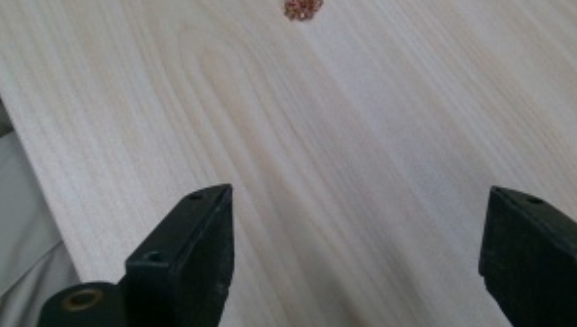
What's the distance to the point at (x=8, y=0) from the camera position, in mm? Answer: 173 millimetres.
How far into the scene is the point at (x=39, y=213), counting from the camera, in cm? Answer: 23.6 centimetres.
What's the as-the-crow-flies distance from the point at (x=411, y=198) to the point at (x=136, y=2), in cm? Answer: 12.8 centimetres.
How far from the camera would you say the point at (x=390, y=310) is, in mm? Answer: 129 millimetres.
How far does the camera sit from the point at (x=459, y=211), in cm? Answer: 13.8 centimetres.
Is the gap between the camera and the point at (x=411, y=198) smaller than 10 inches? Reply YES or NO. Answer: YES.
